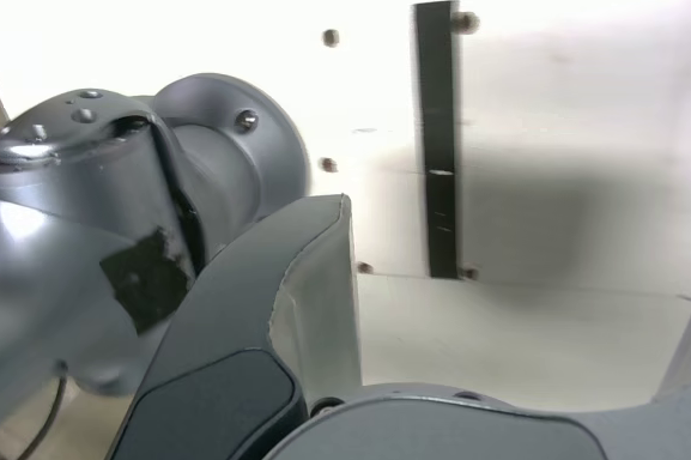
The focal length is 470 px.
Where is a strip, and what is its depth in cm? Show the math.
Location: (438, 134)
Opposite edges: (434, 3), (441, 277)
Span in the image = √((441 − 434)² + (277 − 3)²) = 274 px
Actual span ≈ 14.7 cm
Distance from the camera = focal length × actual span / span in the image = 470 × 14.7 / 274 = 25.2 cm
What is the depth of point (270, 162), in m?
0.251
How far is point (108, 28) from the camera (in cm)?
25.7
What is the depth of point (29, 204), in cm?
15.8
